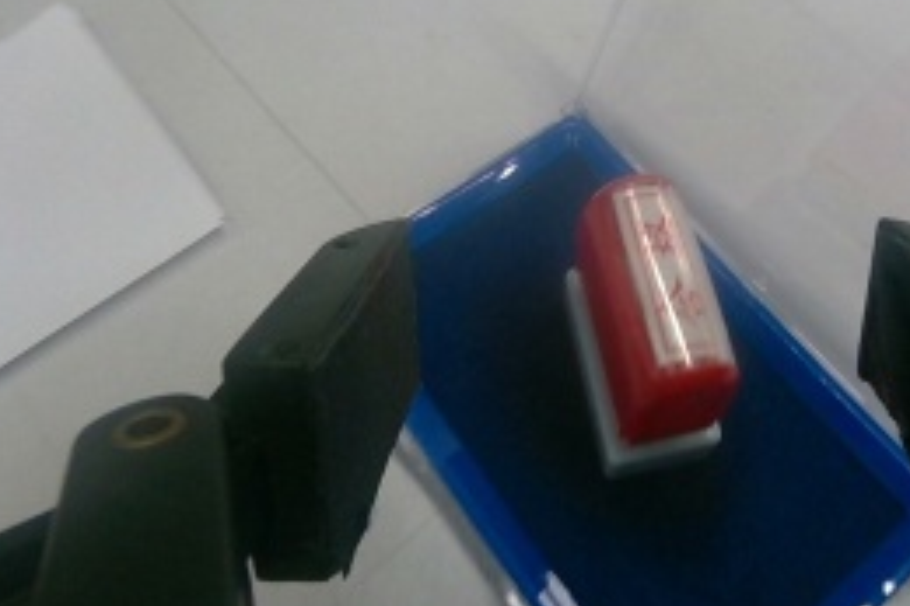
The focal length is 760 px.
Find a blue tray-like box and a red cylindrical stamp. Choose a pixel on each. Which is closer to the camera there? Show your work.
Blue tray-like box: pixel (740, 551), depth ≈ 15.5 cm
Red cylindrical stamp: pixel (642, 271), depth ≈ 12.8 cm
Comparison: 12.8 < 15.5
Closer: red cylindrical stamp
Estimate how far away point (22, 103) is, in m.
0.223
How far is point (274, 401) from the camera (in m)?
0.069
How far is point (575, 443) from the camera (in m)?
0.165
